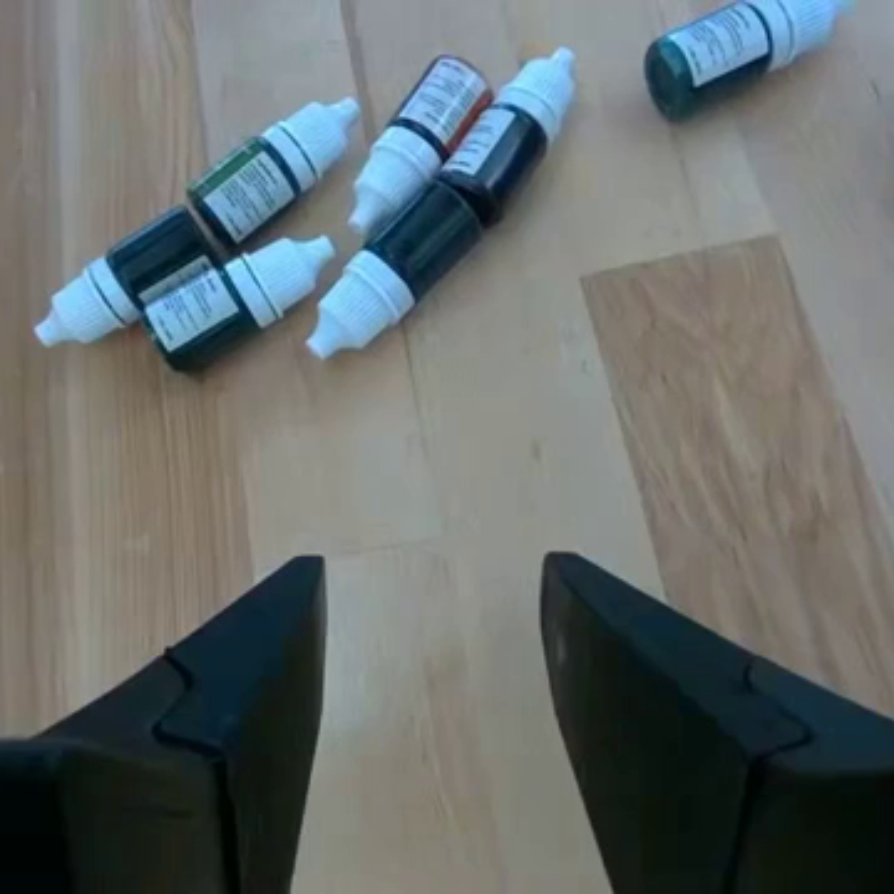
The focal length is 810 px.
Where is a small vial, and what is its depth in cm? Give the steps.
Position in the image: (450, 95)
Endpoints: (353, 230), (472, 65)
Size in the image = √((472 - 353)² + (230 - 65)²) = 203 px
Actual size ≈ 4.9 cm
Depth = focal length · actual size / size in the image = 810 · 4.9 / 203 = 19.6 cm
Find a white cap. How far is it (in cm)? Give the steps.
Position in the image: (368, 299)
Endpoints: (312, 352), (393, 271)
Size in the image = √((393 - 312)² + (352 - 271)²) = 115 px
Actual size ≈ 2.6 cm
Depth = focal length · actual size / size in the image = 810 · 2.6 / 115 = 18.3 cm
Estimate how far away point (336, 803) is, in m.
0.17
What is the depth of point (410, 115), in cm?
19.3
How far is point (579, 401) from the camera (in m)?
0.18
